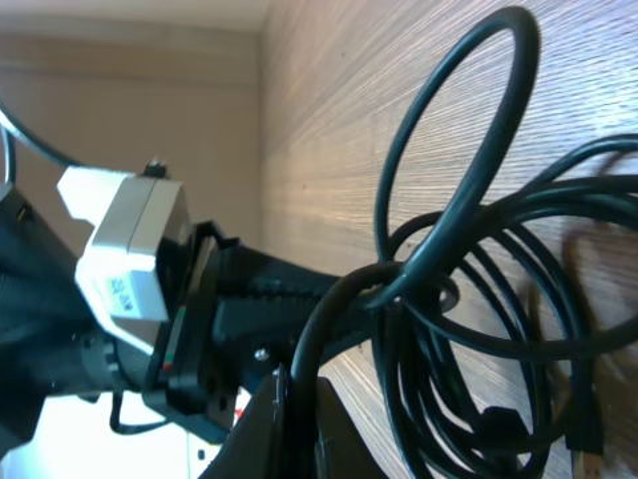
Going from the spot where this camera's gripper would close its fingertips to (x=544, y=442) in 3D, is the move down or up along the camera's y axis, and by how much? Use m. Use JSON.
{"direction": "down", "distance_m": 0.041}

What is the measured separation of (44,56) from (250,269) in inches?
34.81

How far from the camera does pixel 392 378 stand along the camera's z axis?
147 millimetres

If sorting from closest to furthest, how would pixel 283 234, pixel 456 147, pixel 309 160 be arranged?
pixel 456 147 < pixel 309 160 < pixel 283 234

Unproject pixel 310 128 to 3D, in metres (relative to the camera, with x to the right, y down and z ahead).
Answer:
(-0.012, -0.143, 0.554)

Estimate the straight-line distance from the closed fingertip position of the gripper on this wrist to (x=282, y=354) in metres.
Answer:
0.111

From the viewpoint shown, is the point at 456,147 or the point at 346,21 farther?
the point at 346,21

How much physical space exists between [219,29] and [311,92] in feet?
1.543

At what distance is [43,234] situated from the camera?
0.203 metres

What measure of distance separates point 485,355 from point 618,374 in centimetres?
7.7

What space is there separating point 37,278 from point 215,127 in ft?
2.512

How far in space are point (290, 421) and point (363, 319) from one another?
110 mm

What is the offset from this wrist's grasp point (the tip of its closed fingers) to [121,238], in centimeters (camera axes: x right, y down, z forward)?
(-6.0, -3.5, 4.4)

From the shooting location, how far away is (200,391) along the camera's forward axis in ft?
0.562

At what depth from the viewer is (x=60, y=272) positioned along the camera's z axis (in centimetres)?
20.7

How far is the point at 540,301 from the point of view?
20.2 centimetres

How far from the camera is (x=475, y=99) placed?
0.240m

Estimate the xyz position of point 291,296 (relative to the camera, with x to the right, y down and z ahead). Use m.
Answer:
(-0.012, 0.025, 0.194)

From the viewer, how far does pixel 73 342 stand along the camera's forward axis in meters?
0.214

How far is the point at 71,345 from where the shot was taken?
214 mm

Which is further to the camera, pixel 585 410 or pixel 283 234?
pixel 283 234

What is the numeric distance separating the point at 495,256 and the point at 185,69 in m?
0.837

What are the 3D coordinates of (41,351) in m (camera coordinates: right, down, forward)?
(-0.144, 0.058, 0.216)

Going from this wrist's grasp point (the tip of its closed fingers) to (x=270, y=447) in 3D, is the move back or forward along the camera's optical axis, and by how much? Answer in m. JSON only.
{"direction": "back", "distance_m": 0.032}

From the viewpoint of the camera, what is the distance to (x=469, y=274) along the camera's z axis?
236 mm

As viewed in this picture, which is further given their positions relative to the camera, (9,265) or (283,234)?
(283,234)

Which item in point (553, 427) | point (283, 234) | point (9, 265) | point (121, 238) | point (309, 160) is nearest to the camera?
point (121, 238)
